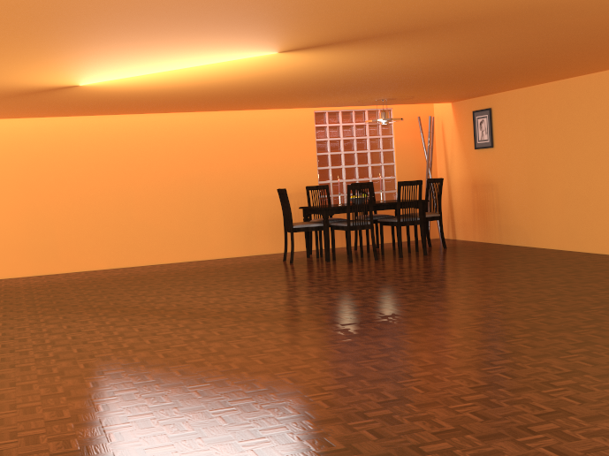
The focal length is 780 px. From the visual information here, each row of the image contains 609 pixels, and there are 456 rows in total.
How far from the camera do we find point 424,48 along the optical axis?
5229 millimetres

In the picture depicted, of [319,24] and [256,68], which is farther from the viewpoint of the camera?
[256,68]

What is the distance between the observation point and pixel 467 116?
9.57 m

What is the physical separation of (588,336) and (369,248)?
5.37 metres

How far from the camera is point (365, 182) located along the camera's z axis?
9425 millimetres

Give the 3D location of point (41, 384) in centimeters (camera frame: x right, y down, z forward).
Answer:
(-126, 75, 370)

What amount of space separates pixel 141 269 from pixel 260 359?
4904mm

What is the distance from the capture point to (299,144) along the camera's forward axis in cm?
962

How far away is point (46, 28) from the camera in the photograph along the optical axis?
3.72 m

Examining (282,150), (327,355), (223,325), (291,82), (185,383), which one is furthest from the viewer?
(282,150)

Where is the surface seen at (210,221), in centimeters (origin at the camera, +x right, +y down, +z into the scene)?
(-111, -8, 925)

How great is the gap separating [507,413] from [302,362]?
120 centimetres

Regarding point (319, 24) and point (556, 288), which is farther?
point (556, 288)

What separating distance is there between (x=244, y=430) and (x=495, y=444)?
88cm

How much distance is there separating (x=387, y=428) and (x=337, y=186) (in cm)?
710

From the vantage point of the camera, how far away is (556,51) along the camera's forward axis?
231 inches

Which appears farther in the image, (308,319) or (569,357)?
(308,319)

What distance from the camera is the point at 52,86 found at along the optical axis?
5.76 m

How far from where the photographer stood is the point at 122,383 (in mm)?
3643

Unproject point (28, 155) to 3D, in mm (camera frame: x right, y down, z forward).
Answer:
(-3049, -795, 8472)

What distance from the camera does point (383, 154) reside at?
10.0m

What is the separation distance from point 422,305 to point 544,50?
2082mm

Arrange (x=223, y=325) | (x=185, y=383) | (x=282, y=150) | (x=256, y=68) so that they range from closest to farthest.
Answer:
(x=185, y=383)
(x=223, y=325)
(x=256, y=68)
(x=282, y=150)
